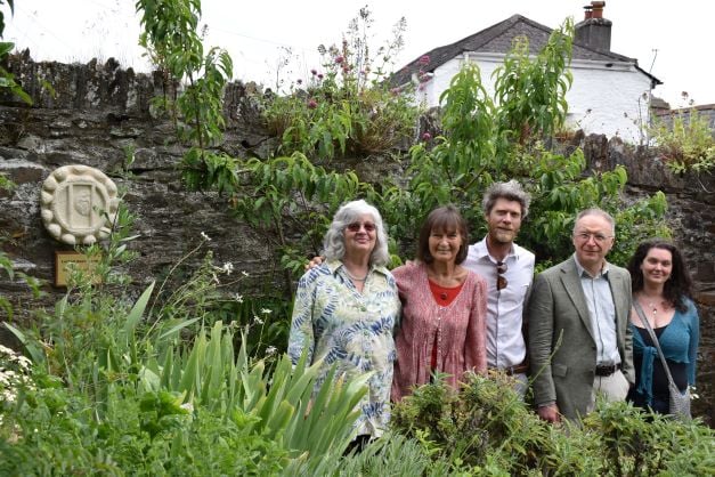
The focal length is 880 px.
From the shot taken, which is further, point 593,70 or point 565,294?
point 593,70

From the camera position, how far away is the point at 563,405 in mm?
4301

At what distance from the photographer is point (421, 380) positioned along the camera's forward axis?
3.96 metres

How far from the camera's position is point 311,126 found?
222 inches

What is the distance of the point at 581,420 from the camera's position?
3439 mm

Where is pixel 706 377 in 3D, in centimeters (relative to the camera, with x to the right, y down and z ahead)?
(302, 120, 757)

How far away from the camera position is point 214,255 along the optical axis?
5672mm

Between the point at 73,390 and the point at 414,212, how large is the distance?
3243mm

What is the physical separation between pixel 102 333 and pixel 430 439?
3.98 feet

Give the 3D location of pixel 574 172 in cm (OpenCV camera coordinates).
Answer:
(145, -44, 585)

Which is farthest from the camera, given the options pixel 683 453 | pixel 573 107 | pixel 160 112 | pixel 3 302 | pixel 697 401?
pixel 573 107

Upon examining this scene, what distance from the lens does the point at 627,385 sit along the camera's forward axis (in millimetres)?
4422

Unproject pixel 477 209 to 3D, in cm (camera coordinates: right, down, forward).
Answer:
(79, -19, 575)

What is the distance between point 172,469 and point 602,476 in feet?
5.05

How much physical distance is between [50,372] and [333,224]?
1417mm

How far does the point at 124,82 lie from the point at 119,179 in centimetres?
59

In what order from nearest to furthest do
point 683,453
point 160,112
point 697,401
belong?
point 683,453, point 160,112, point 697,401

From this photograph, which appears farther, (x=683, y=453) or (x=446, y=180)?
(x=446, y=180)

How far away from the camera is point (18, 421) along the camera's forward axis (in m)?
1.88

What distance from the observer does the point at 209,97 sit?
17.1 ft

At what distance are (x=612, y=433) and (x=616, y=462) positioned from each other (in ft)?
0.32

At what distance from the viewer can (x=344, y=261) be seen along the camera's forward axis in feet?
13.3

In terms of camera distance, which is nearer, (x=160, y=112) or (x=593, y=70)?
(x=160, y=112)
